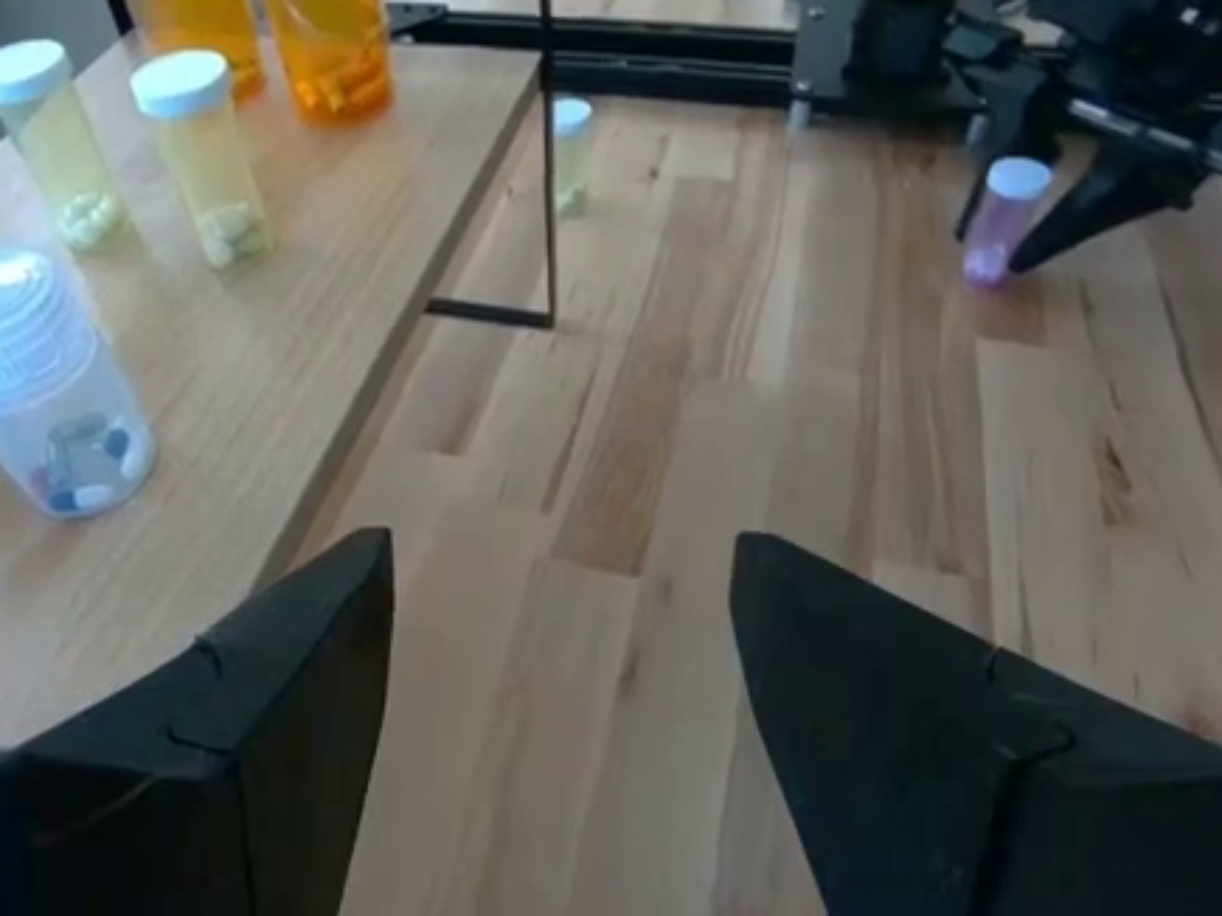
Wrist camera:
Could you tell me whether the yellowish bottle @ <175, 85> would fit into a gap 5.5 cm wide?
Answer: Yes
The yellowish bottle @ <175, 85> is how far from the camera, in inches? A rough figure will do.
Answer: 10
